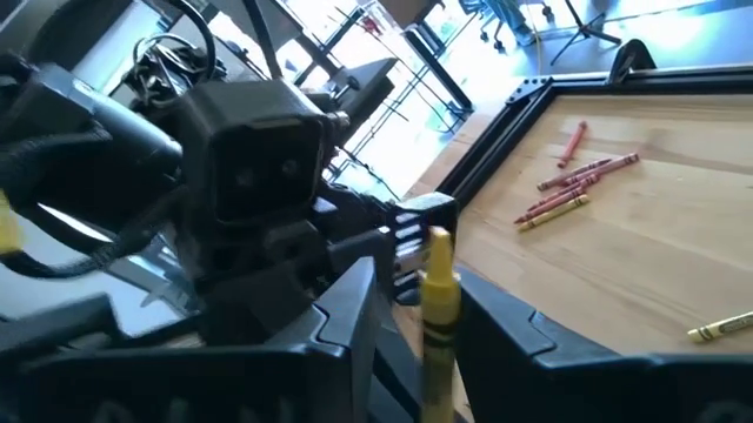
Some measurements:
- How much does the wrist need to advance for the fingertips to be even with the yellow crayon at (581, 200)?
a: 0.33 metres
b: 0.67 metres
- a
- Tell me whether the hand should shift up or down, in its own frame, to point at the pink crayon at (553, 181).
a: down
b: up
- a
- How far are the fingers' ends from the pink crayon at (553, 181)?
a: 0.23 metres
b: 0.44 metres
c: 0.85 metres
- b
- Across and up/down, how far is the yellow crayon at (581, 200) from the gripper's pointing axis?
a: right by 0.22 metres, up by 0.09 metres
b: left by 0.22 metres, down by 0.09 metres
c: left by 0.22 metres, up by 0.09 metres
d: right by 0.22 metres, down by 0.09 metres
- d
